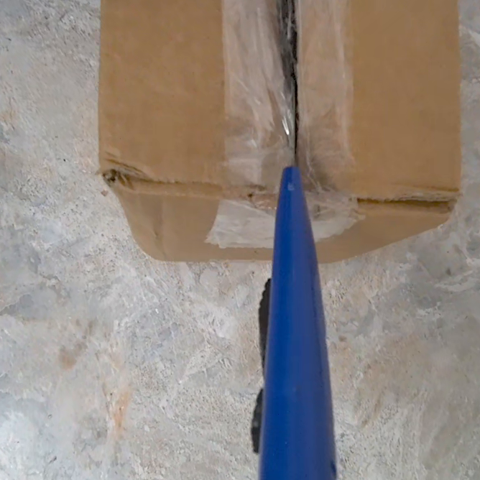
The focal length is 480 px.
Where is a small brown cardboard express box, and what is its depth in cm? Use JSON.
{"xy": [191, 81], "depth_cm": 16.1}
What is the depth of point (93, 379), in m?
0.287
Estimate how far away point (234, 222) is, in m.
0.191
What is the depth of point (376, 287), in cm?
33.8
